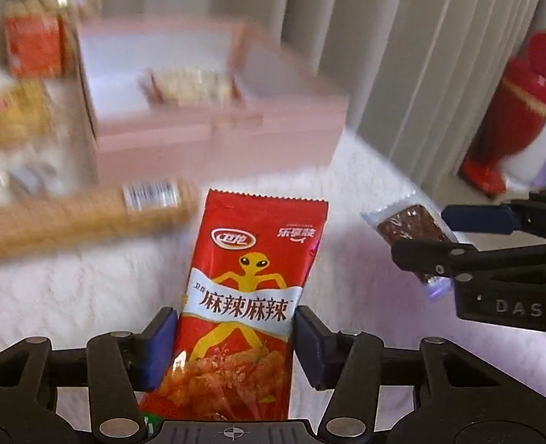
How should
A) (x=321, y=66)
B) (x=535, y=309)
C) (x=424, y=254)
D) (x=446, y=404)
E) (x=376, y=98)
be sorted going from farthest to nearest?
(x=376, y=98) > (x=321, y=66) > (x=424, y=254) > (x=535, y=309) > (x=446, y=404)

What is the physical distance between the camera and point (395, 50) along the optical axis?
714 mm

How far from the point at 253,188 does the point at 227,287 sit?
15.9 cm

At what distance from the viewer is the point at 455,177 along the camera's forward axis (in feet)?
4.451

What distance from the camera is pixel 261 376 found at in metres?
0.134

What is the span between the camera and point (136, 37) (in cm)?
35.9

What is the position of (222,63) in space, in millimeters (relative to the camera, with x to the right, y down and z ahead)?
(-57, -190, 434)

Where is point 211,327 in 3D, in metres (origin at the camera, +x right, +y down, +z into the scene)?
(-0.023, 0.040, 0.142)

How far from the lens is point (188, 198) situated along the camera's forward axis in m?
0.234

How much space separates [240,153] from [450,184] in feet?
4.128

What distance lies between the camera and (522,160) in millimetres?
1281

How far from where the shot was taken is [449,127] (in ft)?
3.430

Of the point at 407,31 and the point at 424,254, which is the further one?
the point at 407,31

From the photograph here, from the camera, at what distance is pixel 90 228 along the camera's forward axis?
20.8 cm

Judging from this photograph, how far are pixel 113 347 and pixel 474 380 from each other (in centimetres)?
8.7

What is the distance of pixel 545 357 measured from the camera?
0.237 m

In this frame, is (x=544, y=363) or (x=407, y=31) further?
(x=407, y=31)

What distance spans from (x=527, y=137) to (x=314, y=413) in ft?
4.687

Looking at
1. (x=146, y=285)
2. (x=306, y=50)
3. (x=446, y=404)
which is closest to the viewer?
(x=446, y=404)

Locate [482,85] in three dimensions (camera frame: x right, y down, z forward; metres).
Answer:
(0.637, -0.402, 0.982)

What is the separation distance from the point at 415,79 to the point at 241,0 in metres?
0.434

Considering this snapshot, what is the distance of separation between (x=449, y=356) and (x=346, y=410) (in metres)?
0.034

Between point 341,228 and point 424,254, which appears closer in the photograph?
point 424,254
